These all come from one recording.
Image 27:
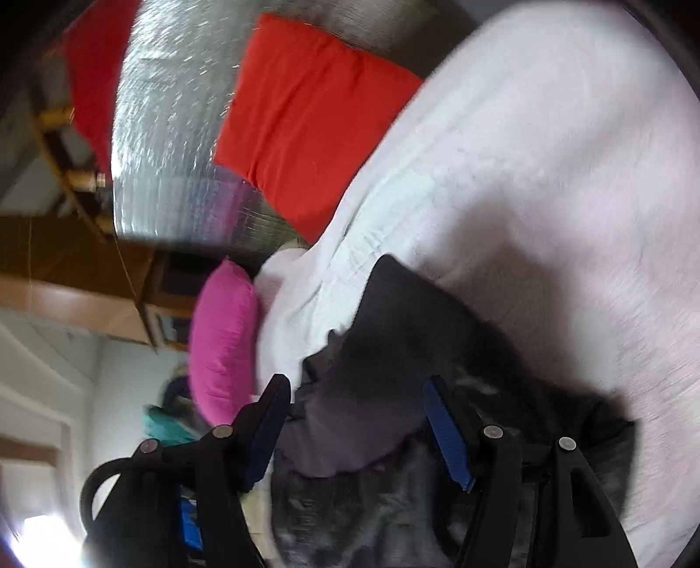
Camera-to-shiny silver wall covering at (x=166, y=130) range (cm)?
40.7
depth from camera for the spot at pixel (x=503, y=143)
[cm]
15.8
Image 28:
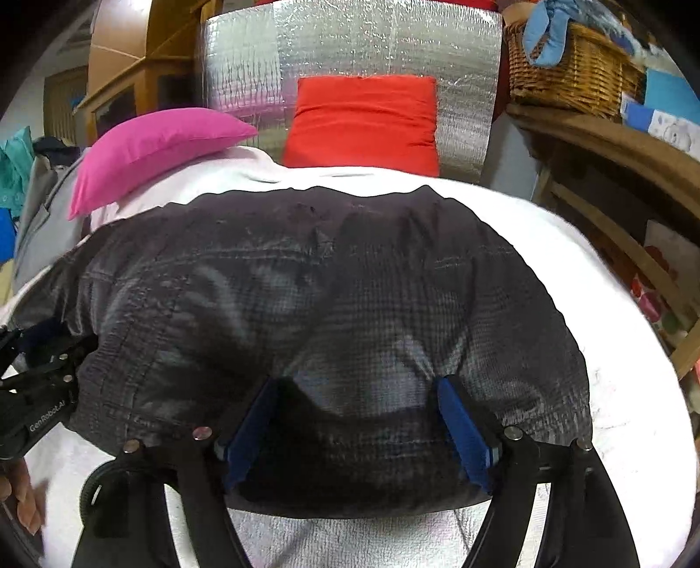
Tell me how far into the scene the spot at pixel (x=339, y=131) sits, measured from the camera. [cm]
54.5
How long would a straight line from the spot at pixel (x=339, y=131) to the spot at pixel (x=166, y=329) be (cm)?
61.0
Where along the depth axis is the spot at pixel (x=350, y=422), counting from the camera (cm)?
10.3
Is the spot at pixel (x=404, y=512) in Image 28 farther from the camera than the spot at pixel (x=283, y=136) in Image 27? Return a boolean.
false
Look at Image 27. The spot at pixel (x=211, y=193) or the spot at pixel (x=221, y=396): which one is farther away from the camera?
spot at pixel (x=211, y=193)
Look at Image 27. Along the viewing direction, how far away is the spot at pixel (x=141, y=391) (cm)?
262.7
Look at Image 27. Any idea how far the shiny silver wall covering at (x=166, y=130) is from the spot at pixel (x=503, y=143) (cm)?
67.6
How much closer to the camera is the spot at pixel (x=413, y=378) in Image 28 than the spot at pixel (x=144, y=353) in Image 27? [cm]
273.7
